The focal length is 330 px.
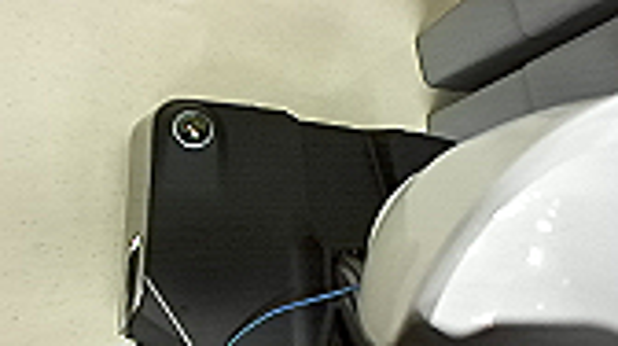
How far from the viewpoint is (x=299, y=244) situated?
0.468 m

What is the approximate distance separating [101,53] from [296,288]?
65.1 centimetres

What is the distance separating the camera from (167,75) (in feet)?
2.511

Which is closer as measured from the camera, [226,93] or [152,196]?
[152,196]

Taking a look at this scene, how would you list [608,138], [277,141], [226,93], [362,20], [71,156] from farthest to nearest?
[362,20] → [226,93] → [71,156] → [277,141] → [608,138]

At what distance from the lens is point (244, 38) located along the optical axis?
2.886ft

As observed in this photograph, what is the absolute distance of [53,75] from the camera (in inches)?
26.32

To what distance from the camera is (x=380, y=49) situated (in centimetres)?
109.5

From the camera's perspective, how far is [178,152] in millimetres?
448

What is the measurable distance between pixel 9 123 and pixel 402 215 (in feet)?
2.524

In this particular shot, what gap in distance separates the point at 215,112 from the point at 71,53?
1.433 feet

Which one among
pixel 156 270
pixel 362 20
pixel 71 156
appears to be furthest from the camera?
pixel 362 20

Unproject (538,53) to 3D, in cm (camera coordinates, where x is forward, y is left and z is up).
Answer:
(90.3, -62.4, 32.5)

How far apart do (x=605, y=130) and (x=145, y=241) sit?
0.423 metres

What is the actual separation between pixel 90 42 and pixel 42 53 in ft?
0.292

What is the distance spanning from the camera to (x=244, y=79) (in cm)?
85.6

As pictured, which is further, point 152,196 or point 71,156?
point 71,156

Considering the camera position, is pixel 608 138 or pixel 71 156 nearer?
pixel 608 138

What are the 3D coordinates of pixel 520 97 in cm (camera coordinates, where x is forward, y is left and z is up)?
(87.0, -55.2, 19.7)

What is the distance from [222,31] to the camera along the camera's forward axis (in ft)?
2.804

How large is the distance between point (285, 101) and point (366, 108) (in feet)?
0.878

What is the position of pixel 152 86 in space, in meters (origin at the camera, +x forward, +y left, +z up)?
(0.744, 0.348, 0.193)

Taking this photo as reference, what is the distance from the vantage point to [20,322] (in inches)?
22.30
